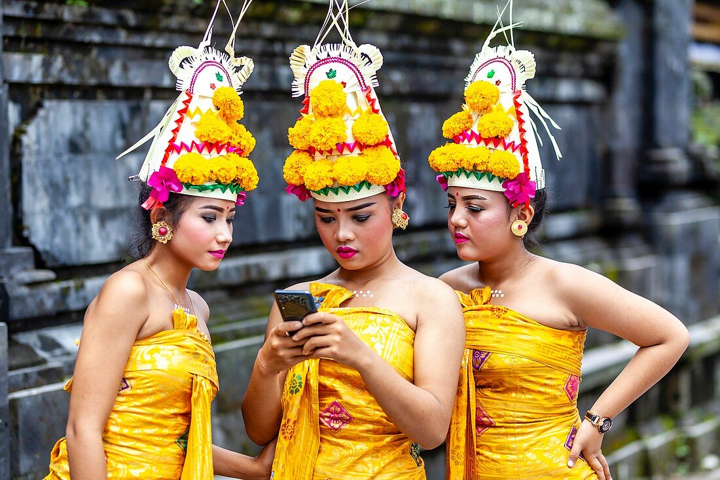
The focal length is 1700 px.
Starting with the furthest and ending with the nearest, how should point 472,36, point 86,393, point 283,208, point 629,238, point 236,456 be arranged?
point 629,238 → point 472,36 → point 283,208 → point 236,456 → point 86,393

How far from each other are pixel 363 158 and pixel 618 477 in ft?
28.9

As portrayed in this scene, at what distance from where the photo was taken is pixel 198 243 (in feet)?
18.4

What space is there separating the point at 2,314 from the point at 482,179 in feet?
8.88

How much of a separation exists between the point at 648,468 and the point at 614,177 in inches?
117

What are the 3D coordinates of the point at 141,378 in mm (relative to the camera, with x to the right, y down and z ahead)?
(-690, 438, 5363)

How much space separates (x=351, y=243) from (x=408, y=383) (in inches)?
24.3

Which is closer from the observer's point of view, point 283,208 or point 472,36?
point 283,208

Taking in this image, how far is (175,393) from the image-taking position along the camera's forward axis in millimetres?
5473

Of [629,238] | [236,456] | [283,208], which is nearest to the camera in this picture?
[236,456]

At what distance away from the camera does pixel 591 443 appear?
6.44 m

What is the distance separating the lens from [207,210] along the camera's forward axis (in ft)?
18.5

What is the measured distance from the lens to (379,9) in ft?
37.9

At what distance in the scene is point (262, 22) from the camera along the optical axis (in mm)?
10266

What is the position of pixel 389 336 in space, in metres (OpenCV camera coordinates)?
(0.10, 0.32, 5.55)

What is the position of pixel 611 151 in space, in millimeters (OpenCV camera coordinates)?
(2391, -839, 16156)

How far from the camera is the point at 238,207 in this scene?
1009 cm

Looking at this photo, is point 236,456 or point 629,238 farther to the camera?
point 629,238

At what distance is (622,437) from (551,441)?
835 cm

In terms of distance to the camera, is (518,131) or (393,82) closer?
(518,131)

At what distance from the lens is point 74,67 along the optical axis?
8.50m

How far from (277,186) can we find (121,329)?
566 cm

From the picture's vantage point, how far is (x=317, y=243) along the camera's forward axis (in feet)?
37.6
